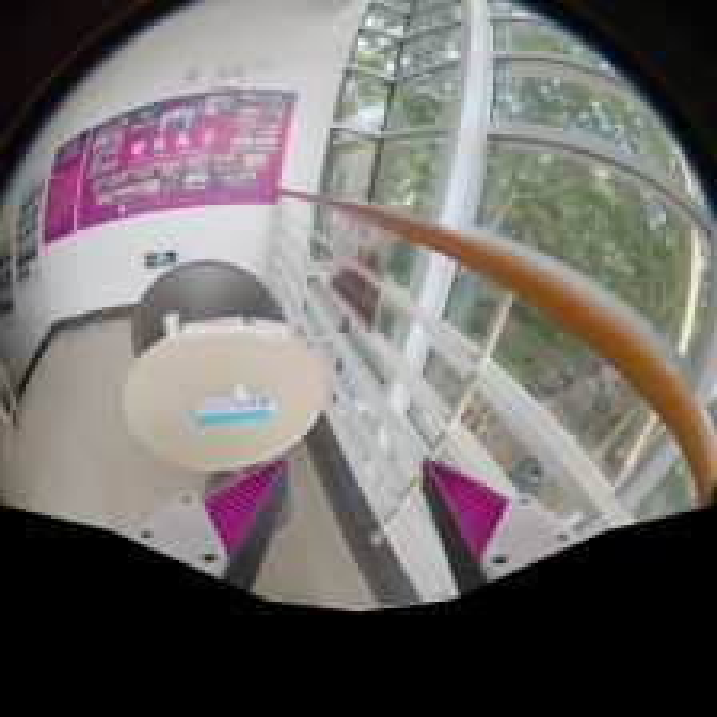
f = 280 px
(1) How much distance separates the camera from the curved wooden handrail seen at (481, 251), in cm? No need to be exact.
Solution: Approximately 37 cm.
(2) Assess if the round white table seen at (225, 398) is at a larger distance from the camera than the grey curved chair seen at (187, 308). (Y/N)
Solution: N.
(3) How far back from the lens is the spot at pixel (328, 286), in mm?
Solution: Approximately 1121 mm.
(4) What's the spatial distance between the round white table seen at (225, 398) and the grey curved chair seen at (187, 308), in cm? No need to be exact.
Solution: Approximately 98 cm.
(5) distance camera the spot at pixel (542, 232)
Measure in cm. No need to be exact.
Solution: Approximately 110 cm.
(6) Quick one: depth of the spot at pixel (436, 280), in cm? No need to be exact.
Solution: Approximately 173 cm.
